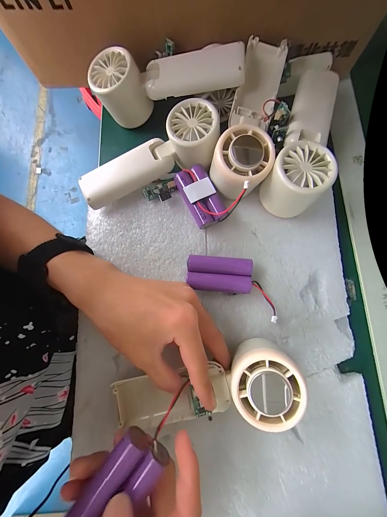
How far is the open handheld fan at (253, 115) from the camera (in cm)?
22.5
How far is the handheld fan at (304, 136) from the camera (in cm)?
22.9
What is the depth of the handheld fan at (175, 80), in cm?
23.6
